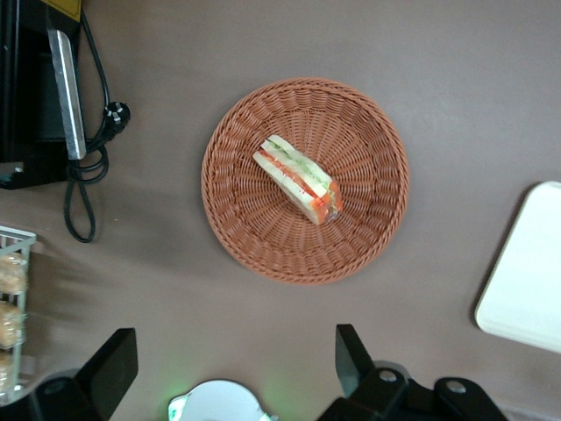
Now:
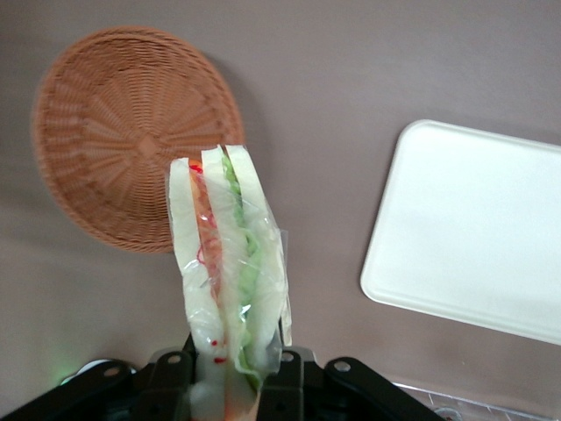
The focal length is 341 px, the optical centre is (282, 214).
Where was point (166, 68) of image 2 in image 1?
[333, 115]
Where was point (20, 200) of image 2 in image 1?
[155, 223]
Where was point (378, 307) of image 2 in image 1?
[484, 336]
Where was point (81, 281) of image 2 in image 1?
[205, 303]
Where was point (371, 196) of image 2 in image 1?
[494, 240]
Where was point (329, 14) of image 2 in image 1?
[483, 83]
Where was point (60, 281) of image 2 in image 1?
[182, 302]
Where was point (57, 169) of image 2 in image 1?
[216, 200]
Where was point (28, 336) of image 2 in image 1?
[139, 354]
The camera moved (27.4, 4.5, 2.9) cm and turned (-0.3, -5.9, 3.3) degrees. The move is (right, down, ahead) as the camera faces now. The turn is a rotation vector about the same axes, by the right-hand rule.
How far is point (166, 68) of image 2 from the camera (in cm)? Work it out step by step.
In image 1: (333, 115)
Lens distortion: small
Without the rotation = (333, 115) rotated by (0.3, 5.9, -3.3) degrees = (364, 107)
Parallax in x = 364 - 166 = 198 px
Pixels from centre = 364 - 282 = 82 px
Depth = (focal length × move right - pixels from centre × move ahead) / parallax = (341 × 27.4 - 82 × 2.9) / 198 = (9343.4 - 237.8) / 198 = 9105.6 / 198 = 46.0 cm
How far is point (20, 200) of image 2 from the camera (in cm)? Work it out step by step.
In image 1: (155, 223)
Lens distortion: small
Without the rotation = (155, 223) rotated by (0.3, 5.9, -3.3) degrees = (194, 227)
Parallax in x = 194 - 20 = 174 px
Pixels from centre = 194 - 282 = -88 px
Depth = (focal length × move right - pixels from centre × move ahead) / parallax = (341 × 27.4 - (-88) × 2.9) / 174 = (9343.4 - (-255.2)) / 174 = 9598.6 / 174 = 55.2 cm
